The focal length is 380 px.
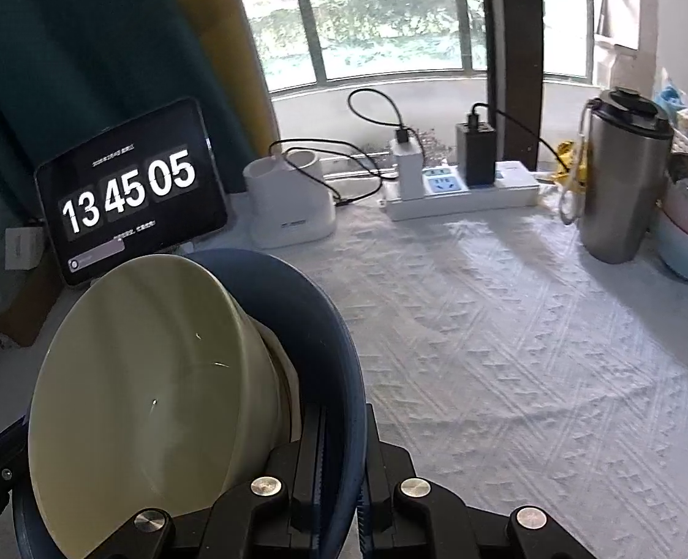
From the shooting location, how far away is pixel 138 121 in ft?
1.27

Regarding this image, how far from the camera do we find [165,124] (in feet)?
1.30

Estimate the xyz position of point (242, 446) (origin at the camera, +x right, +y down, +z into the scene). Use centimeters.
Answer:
(-2.5, 4.1, 8.6)

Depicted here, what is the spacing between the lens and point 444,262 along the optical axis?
358 millimetres

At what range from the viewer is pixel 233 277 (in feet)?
0.49

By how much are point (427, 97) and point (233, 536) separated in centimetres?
192.4

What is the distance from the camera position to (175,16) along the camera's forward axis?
0.30 metres

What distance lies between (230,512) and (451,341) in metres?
0.25

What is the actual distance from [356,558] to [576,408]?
0.608 ft

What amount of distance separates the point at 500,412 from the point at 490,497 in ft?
0.21

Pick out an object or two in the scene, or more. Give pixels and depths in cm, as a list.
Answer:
- white textured tablecloth (555,373): 25.1 cm
- steel lidded tumbler (623,183): 26.3 cm

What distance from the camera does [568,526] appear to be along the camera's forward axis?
16.8 cm

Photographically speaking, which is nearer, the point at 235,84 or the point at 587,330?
the point at 587,330

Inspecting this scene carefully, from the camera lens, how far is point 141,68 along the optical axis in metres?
0.35

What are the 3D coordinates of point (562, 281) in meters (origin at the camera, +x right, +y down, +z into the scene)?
(0.207, -0.002, 0.316)

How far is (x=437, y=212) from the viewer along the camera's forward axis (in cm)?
41.0

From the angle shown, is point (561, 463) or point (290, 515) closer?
point (290, 515)

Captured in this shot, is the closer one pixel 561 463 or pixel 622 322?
pixel 561 463
